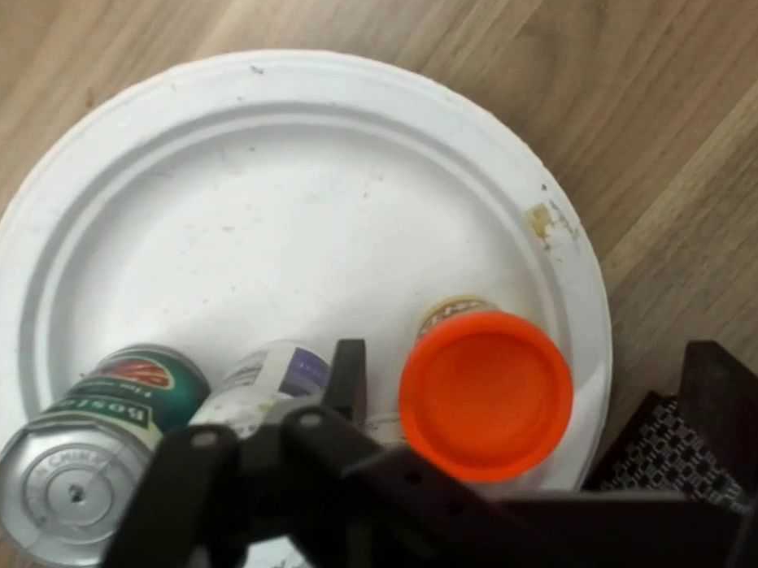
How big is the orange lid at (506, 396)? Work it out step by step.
Actual span ≈ 4.9 cm
Edge pixels: (399, 396), (572, 396)
Apparent span = 572 − 399 = 173 px
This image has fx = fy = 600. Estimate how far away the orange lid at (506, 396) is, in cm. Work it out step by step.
Distance = focal length × actual span ÷ apparent span = 600 × 4.9 ÷ 173 = 17.0 cm
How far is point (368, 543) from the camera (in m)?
0.096
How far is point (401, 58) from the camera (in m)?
0.204
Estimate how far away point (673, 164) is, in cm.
21.5
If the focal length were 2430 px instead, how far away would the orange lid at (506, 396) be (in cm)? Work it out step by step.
Distance = focal length × actual span ÷ apparent span = 2430 × 4.9 ÷ 173 = 68.8 cm
